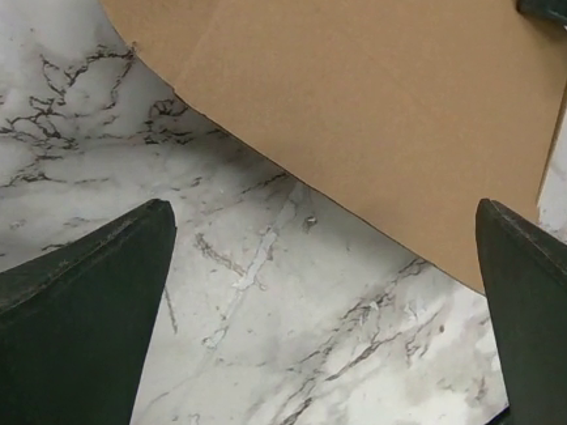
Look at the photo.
### Please tell me the depth of the box located at <315, 9> as seen from the camera.
17.4 cm from the camera.

